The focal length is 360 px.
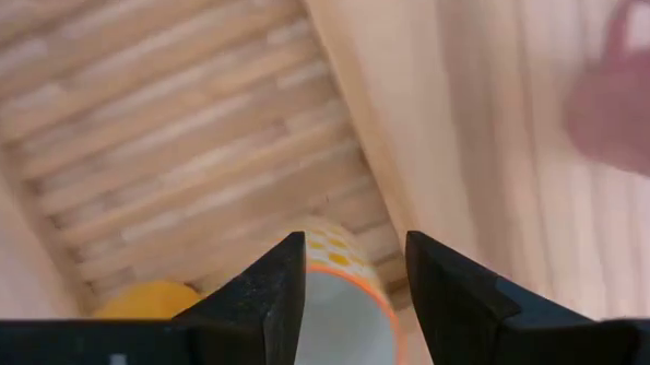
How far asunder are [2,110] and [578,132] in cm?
38.8

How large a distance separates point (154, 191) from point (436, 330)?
0.22 m

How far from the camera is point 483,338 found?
0.07 metres

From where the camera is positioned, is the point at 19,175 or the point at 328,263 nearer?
the point at 328,263

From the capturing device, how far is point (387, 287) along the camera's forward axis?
0.25 meters

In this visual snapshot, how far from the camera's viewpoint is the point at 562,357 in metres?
0.05

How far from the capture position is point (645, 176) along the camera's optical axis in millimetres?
245

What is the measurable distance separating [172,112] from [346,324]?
0.17 m

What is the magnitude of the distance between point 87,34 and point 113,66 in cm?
2.4

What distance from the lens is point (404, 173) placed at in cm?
24.4

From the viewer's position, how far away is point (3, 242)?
0.836 feet

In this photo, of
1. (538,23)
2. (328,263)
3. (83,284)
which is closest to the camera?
(328,263)

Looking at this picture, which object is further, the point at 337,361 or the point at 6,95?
the point at 6,95

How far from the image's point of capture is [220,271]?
256 mm

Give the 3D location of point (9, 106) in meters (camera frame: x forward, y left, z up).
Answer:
(0.235, 0.210, 0.051)

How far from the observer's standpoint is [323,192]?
9.60 inches

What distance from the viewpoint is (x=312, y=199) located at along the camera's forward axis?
0.24 meters

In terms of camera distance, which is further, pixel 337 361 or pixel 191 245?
pixel 191 245

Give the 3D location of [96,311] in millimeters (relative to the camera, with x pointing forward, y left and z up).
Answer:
(255, 165, -94)

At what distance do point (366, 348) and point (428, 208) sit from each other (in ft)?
0.40

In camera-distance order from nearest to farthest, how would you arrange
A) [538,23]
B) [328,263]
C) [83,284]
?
[328,263]
[538,23]
[83,284]

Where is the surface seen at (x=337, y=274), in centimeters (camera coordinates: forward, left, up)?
(13.9, -0.5, -3.6)

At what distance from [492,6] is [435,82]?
5.8 centimetres
